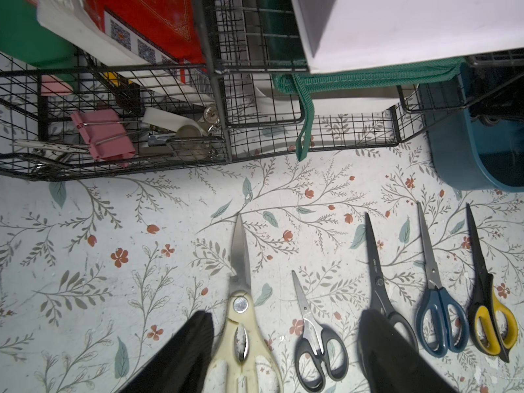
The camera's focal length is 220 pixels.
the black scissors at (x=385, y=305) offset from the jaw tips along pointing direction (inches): 4.5
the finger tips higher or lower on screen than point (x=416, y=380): higher
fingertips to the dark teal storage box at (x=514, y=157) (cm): 40.2
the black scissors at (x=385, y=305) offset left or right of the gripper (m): right by 0.120
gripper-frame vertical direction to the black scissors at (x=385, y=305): down
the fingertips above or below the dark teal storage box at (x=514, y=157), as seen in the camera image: below
